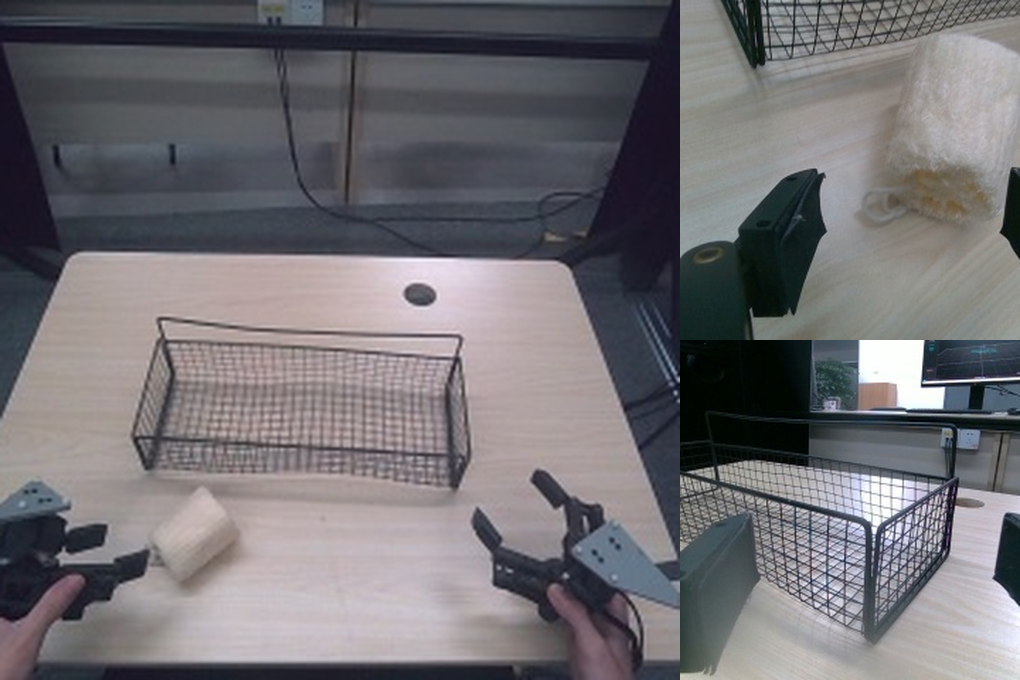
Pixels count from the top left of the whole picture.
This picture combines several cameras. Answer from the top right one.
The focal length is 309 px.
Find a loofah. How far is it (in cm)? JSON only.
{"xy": [959, 128], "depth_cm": 12.6}
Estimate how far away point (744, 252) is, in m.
0.069
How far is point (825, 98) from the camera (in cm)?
18.6
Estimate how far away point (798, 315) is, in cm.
13.3
